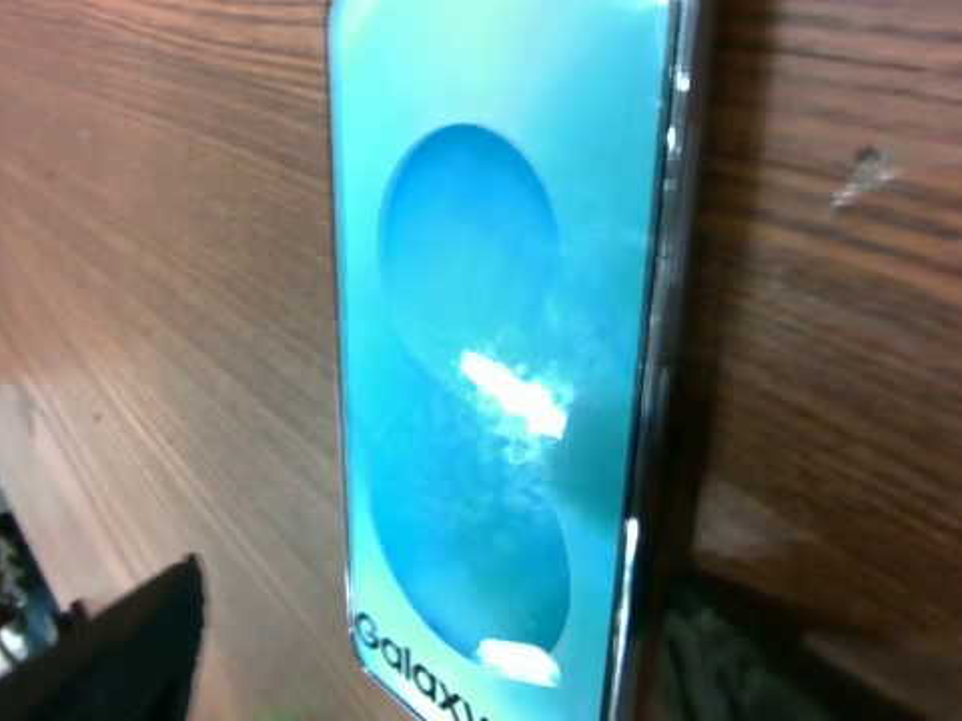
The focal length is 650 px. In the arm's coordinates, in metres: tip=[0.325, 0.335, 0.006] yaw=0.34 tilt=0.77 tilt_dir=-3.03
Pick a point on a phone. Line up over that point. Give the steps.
Phone: at (514, 109)
Where the gripper would land: (499, 557)
Offset right in the image: about 0.001 m
Offset up in the image: about 0.068 m
Image right, in the arm's axes = (cos(yaw), sin(yaw)) = (cos(0.34), sin(0.34)) = (0.943, 0.333)
Image up, in the arm's axes = (-sin(yaw), cos(yaw)) = (-0.333, 0.943)
Move = offset right * image right + offset up * image up = 0.001 * (0.943, 0.333) + 0.068 * (-0.333, 0.943) = (-0.022, 0.064) m
Goal = tip + move = (0.325, 0.335) + (-0.022, 0.064) = (0.303, 0.399) m
Length of the move = sqrt((-0.022)^2 + 0.064^2) = 0.068 m
Already lined up (within 0.02 m)? 0.068 >= 0.02, so no
